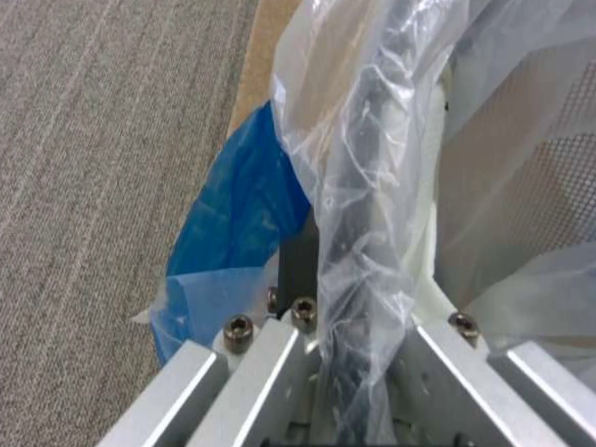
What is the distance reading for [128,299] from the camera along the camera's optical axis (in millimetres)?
424

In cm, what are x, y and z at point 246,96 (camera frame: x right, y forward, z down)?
(-8.5, 55.4, -15.9)

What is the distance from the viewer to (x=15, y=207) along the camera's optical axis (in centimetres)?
44.4

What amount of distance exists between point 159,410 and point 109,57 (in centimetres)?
61.4

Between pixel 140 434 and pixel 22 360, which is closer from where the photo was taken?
pixel 140 434

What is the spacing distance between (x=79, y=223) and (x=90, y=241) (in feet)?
0.086

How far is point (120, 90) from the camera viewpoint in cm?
53.4

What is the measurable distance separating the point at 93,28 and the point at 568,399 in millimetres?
709

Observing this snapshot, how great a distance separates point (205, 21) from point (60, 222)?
36.0 cm

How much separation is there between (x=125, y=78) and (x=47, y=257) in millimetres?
247

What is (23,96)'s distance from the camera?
505mm

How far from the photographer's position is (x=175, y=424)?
68 mm

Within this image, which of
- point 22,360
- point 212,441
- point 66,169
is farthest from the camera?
point 66,169

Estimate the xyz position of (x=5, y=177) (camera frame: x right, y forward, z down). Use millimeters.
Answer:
(-411, 457, -49)

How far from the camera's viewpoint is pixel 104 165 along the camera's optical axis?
485 millimetres

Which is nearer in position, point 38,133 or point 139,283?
point 139,283

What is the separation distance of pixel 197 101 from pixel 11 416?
39.7cm

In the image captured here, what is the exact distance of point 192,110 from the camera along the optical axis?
539 millimetres

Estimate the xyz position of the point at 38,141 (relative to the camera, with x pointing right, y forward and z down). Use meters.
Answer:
(-0.384, 0.483, -0.091)

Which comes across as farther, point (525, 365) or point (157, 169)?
point (157, 169)

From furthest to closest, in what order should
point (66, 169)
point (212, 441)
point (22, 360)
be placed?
point (66, 169), point (22, 360), point (212, 441)

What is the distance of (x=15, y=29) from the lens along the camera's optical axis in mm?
547

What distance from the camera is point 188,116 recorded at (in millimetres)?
535
